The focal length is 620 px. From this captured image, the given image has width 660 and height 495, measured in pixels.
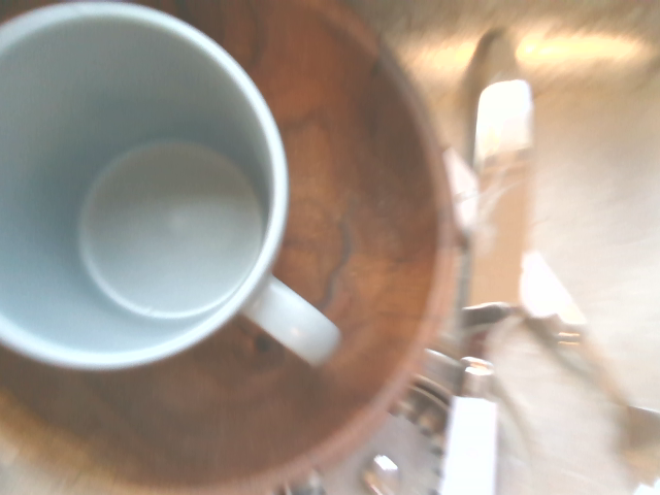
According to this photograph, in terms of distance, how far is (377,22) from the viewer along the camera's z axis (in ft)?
0.84

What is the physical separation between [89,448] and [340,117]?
0.14 meters

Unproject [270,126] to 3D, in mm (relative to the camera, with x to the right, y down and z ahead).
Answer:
(-15, -29, 158)

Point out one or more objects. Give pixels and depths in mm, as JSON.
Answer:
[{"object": "brown bowl", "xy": [361, 257], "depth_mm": 240}, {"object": "knife", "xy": [502, 133], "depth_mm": 256}]

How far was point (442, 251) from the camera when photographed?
0.20 metres

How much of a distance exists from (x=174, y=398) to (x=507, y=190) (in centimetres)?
15.3

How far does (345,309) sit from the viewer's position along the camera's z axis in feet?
0.79

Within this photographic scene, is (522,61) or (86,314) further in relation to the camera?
(522,61)

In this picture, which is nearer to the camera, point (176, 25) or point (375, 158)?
point (176, 25)

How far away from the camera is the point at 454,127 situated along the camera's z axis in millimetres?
258

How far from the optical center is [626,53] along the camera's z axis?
260 millimetres

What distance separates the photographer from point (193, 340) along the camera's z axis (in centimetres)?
15.5

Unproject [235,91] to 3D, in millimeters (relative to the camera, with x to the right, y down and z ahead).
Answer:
(-25, -40, 166)

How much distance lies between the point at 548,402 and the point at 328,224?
0.11 metres

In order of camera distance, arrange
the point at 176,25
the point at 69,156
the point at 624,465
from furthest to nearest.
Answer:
1. the point at 624,465
2. the point at 69,156
3. the point at 176,25

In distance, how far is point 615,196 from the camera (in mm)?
257

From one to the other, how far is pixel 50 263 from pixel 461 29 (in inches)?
7.01

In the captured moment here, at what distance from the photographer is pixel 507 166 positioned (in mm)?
255
